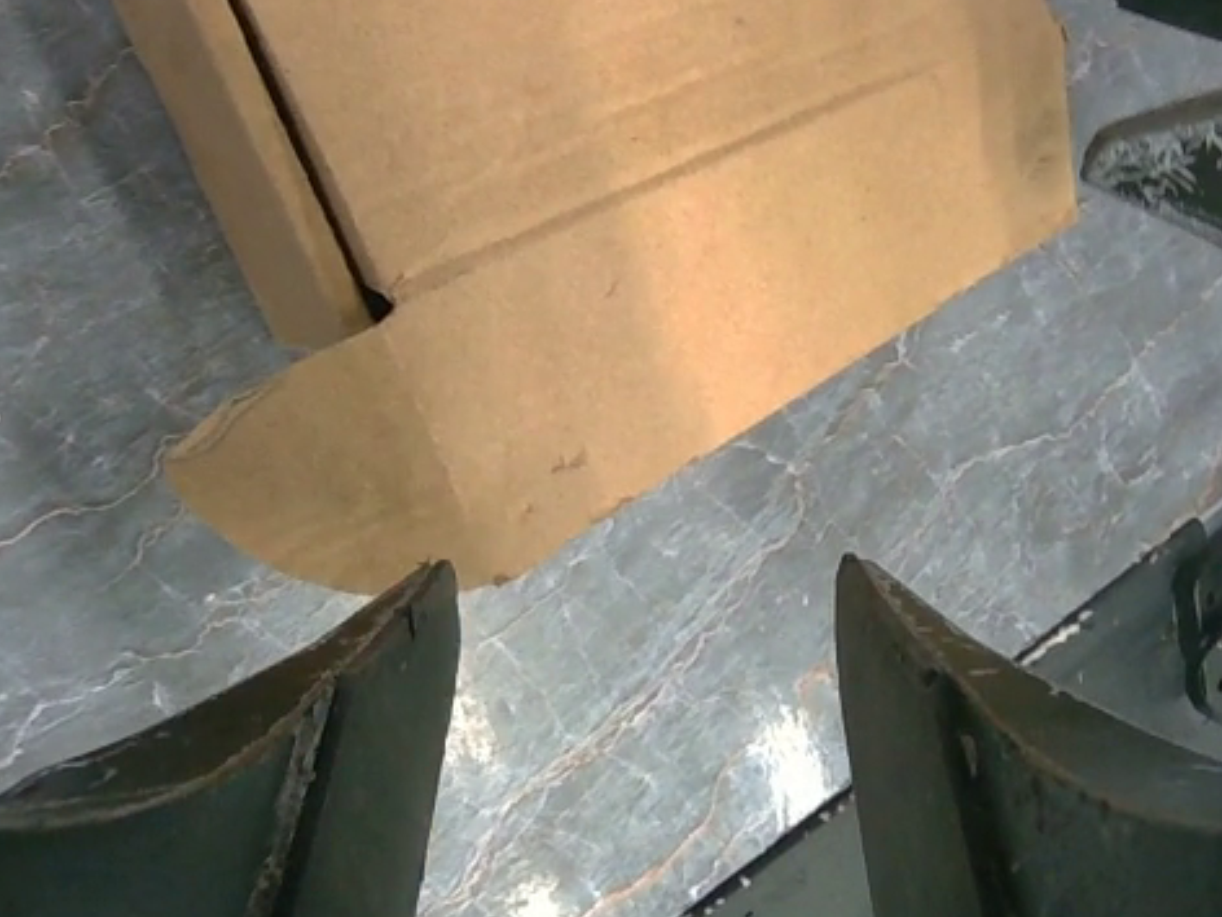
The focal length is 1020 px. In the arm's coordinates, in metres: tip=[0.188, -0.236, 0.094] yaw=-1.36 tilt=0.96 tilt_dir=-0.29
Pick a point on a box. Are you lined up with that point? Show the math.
Box: pixel (617, 68)
Where the gripper would land if it went straight down: (558, 567)
Offset right in the image ≈ 0.013 m
Offset up in the image ≈ 0.083 m
Image right, in the arm's axes = (cos(yaw), sin(yaw)) = (cos(-1.36), sin(-1.36)) = (0.209, -0.978)
Image up, in the arm's axes = (-sin(yaw), cos(yaw)) = (0.978, 0.209)
Move = offset right × image right + offset up × image up = 0.013 × (0.209, -0.978) + 0.083 × (0.978, 0.209) = (0.084, 0.005) m
Goal = tip + move = (0.188, -0.236) + (0.084, 0.005) = (0.272, -0.231) m
Distance to move = √(0.084² + 0.005²) = 0.084 m
Lined up (within 0.02 m)? 0.084 ≥ 0.02, so no
